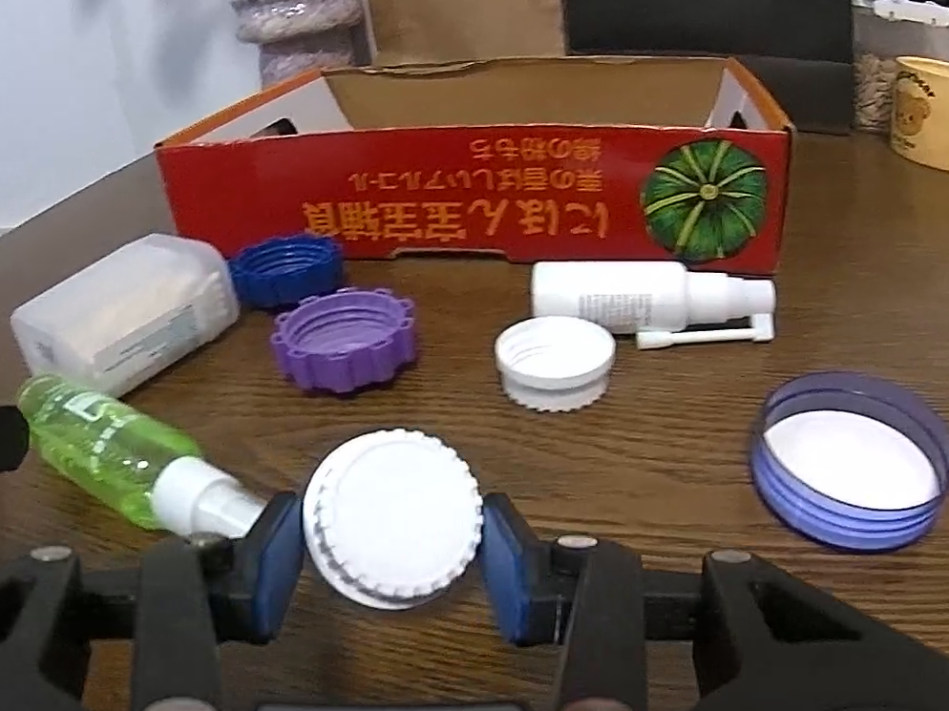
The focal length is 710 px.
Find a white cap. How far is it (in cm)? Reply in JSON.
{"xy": [391, 503], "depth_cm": 13.9}
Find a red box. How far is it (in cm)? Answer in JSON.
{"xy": [524, 158], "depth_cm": 31.4}
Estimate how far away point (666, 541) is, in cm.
18.2
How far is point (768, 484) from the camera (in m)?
0.183
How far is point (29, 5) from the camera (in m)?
0.882
